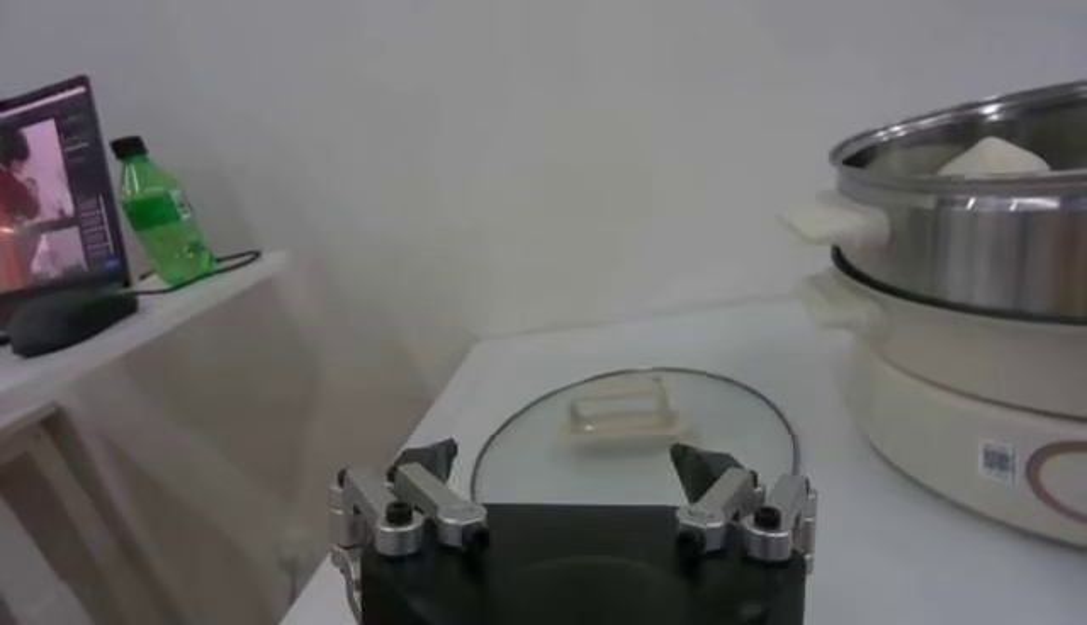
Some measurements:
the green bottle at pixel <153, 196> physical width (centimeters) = 6.4
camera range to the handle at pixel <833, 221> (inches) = 13.7
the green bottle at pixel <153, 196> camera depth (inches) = 24.0
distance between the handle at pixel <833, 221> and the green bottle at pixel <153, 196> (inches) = 26.3
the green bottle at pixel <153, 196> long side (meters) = 0.166
